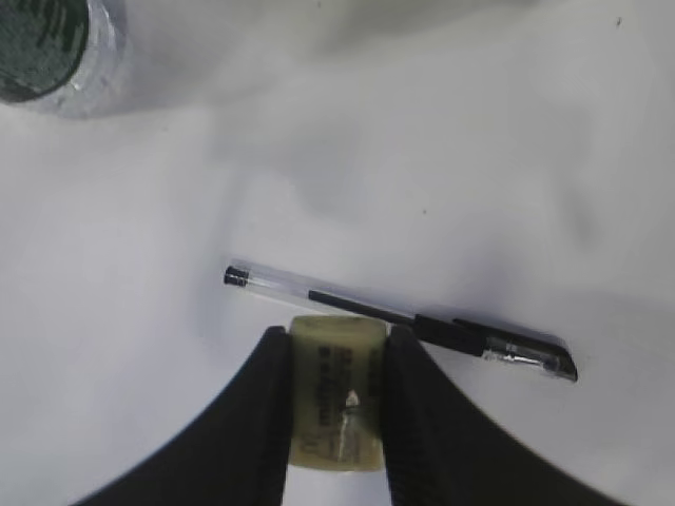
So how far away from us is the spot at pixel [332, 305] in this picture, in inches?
I'd estimate 8.7in.
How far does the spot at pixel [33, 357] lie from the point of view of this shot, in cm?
23.6cm, roughly.
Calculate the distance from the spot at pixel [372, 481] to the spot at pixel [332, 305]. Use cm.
~7.6cm
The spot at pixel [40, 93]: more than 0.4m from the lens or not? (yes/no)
No
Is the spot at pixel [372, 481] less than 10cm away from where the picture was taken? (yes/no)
No
